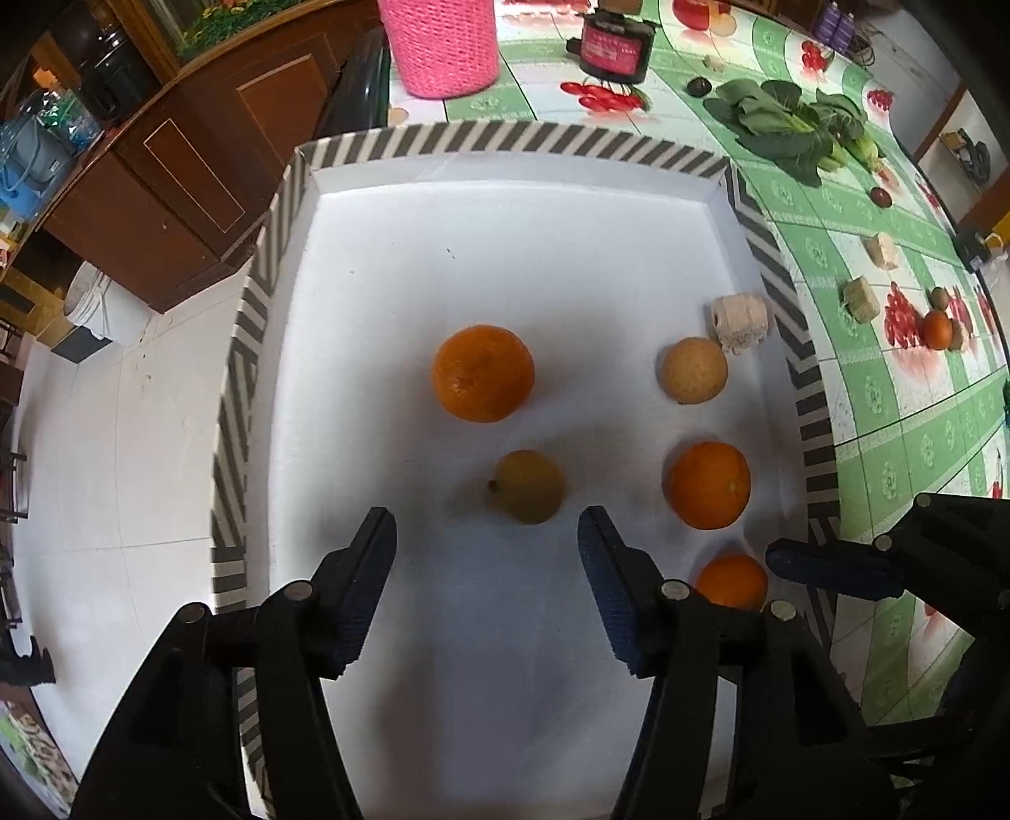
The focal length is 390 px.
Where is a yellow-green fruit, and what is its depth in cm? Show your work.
Location: (528, 486)
Edge pixels: (494, 470), (562, 503)
Span in pixels = √((562 - 494)² + (503 - 470)²) = 76 px
Physical span ≈ 2.6 cm
Distance from the camera = focal length × physical span / span in pixels = 390 × 2.6 / 76 = 13.3 cm
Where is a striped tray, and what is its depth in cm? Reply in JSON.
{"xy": [505, 142], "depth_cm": 15.0}
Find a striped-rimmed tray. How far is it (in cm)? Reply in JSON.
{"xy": [255, 352], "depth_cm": 12.6}
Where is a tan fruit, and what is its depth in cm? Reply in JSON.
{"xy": [692, 369], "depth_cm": 12.7}
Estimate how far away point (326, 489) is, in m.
0.136
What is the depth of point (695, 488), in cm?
11.7
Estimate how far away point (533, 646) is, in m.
0.123
